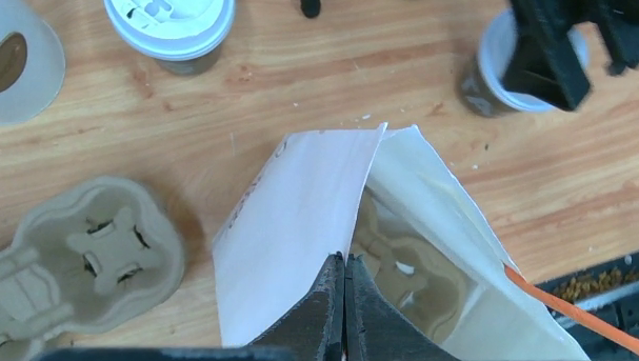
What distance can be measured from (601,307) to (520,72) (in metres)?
0.318

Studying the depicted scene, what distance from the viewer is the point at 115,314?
1.107ft

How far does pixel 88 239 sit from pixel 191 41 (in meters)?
0.179

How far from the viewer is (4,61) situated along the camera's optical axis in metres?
0.330

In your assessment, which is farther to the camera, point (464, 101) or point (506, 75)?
point (464, 101)

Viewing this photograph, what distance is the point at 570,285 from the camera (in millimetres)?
480

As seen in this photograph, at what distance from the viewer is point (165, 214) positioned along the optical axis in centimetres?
35.6

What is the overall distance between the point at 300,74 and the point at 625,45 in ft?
0.900

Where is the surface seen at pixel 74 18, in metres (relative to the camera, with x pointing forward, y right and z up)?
(0.424, -0.216, 0.142)

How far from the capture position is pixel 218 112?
1.427 ft

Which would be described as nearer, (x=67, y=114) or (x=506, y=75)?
(x=506, y=75)

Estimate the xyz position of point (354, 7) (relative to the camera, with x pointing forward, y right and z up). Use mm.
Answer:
(465, 35, 172)

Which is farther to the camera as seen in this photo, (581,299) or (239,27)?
(581,299)

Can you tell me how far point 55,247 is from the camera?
35.7cm

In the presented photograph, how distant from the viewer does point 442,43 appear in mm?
476

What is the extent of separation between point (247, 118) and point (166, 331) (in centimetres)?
20.8

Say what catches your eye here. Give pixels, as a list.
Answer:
- pulp carrier (411, 273)

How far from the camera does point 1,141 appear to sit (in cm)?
40.5
